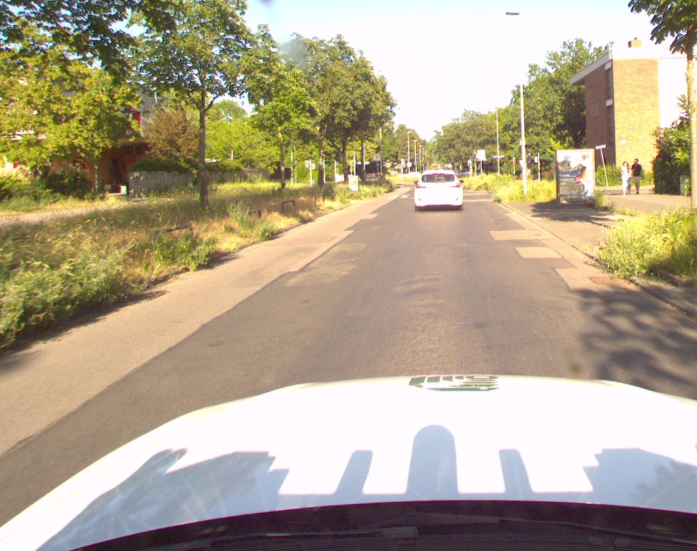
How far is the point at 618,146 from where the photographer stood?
3758cm

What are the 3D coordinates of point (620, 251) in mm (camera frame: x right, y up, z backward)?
(4127, 302, -7784)

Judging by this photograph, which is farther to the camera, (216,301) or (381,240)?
(381,240)

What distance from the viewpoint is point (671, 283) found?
653cm

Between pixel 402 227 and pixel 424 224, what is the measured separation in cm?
75

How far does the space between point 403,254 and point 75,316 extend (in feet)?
16.4

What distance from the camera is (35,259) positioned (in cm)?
738

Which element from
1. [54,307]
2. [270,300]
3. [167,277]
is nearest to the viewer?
[54,307]

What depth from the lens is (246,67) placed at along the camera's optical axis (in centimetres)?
1546

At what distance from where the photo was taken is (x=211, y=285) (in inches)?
340

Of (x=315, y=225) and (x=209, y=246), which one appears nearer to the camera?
(x=209, y=246)

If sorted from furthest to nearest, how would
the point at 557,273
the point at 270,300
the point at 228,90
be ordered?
the point at 228,90 → the point at 557,273 → the point at 270,300

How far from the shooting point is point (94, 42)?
34.0 ft

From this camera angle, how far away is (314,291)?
24.3 ft

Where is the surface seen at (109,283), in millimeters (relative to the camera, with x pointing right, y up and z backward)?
(-2807, -31, -7394)

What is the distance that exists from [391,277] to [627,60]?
38146mm

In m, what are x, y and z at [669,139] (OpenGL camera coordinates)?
(12.94, 5.20, -19.69)

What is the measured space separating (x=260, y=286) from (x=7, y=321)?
3001 millimetres

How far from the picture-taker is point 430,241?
37.1 feet

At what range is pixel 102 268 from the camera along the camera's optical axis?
7159 mm

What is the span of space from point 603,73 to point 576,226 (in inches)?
1319

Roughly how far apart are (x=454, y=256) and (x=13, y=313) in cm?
601

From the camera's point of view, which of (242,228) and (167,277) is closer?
(167,277)
